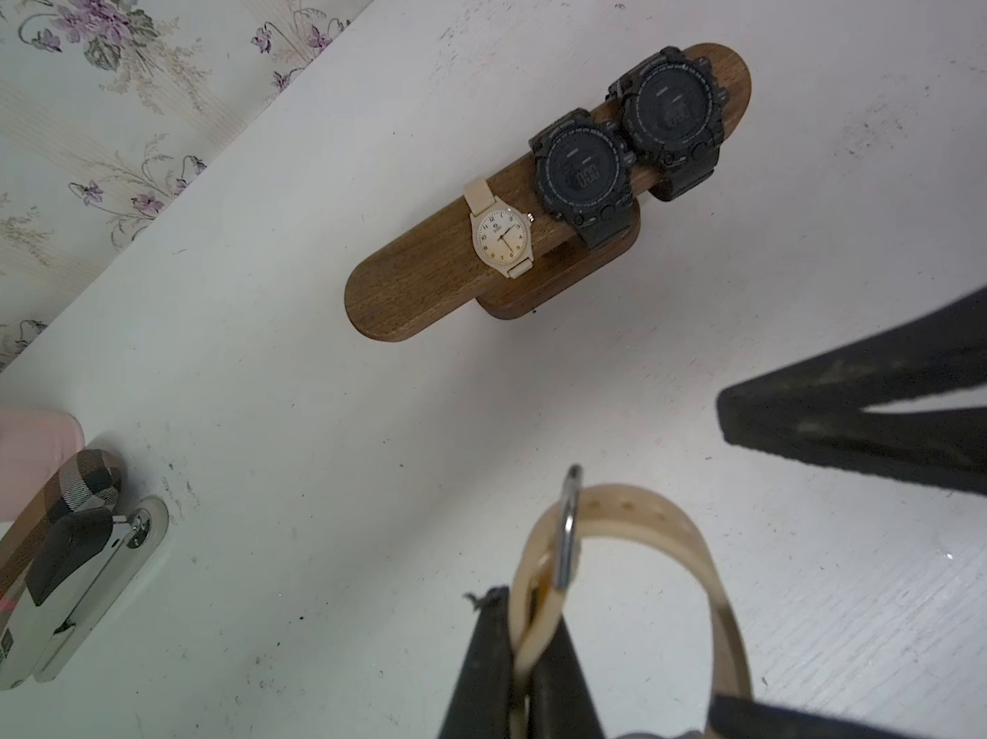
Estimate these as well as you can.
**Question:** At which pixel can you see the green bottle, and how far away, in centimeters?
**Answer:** Not in the image.

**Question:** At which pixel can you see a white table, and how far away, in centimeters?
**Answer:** (300, 406), 36.6 cm

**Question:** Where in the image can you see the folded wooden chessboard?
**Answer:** Not in view.

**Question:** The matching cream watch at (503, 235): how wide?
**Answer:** 3.3 cm.

